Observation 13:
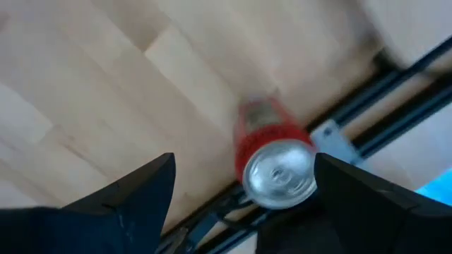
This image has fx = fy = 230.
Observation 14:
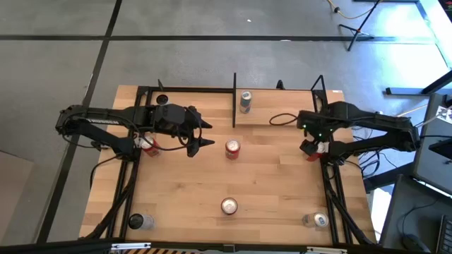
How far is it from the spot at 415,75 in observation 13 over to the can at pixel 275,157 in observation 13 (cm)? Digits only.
19.6
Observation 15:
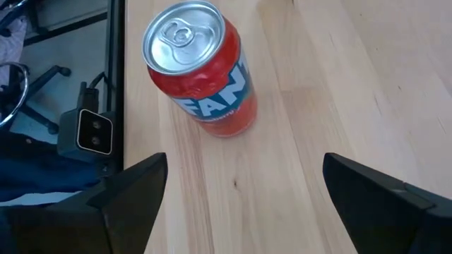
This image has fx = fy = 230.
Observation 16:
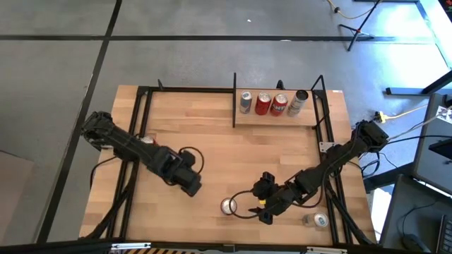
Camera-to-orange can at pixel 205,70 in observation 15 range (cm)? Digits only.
13.3
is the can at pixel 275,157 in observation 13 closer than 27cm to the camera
yes
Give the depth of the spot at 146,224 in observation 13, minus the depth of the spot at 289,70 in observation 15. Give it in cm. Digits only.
-17.3
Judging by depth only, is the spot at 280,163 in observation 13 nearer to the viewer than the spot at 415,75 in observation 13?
yes
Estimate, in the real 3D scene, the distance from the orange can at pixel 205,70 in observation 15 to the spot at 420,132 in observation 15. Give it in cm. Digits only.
19.6
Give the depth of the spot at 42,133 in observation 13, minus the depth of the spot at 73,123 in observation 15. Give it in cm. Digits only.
6.0
